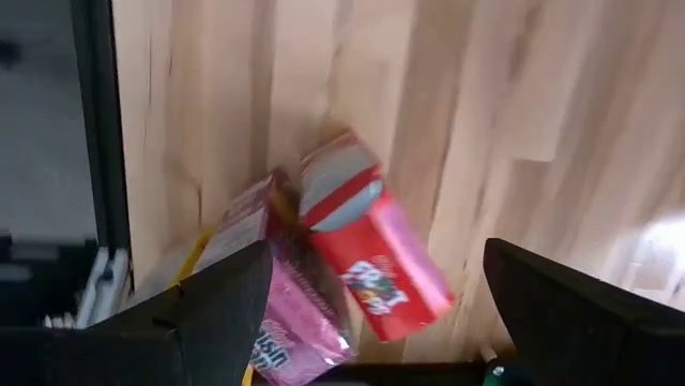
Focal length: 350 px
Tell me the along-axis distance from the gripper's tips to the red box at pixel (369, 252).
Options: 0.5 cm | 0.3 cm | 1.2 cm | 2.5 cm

2.5 cm

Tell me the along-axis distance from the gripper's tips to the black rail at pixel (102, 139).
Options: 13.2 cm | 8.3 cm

13.2 cm

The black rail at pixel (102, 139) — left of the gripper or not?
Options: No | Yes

Yes

